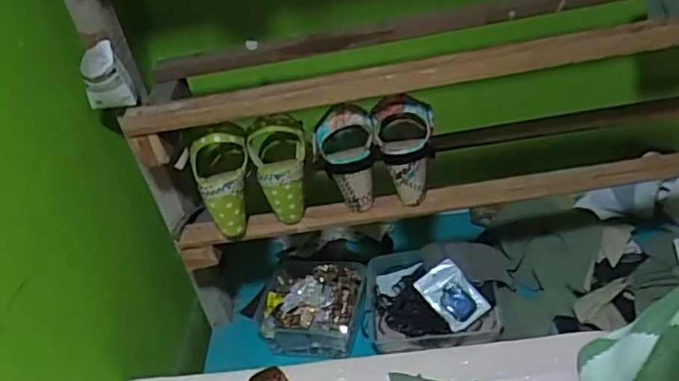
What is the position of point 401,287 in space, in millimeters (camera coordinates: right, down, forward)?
(101, 160, 981)

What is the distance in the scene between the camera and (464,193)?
809 mm

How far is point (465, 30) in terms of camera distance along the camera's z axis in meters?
0.793

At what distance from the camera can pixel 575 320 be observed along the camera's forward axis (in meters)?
0.884

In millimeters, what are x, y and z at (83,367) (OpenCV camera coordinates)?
(-317, 220, 741)

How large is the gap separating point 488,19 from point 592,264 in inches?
16.91

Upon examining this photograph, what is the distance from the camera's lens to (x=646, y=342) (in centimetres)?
34.6

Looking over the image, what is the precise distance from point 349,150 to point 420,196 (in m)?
0.113

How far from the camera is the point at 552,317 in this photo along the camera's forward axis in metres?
0.924

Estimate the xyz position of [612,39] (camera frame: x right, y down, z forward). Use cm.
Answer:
(30.6, -16.9, 67.1)

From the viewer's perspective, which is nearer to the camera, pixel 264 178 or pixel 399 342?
pixel 264 178

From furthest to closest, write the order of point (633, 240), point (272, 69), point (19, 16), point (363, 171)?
point (633, 240), point (272, 69), point (363, 171), point (19, 16)

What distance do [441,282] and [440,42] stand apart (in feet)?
1.150

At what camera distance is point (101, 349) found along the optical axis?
791 mm

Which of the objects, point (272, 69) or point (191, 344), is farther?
point (191, 344)

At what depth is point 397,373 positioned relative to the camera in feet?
2.343

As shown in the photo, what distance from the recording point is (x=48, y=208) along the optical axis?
0.770 metres

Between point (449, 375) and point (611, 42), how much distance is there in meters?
0.426

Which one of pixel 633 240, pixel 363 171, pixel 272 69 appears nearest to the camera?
pixel 363 171

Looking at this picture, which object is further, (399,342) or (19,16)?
(399,342)

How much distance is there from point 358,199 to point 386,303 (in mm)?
234

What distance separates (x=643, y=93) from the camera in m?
1.011

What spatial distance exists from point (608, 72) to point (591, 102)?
0.197 ft
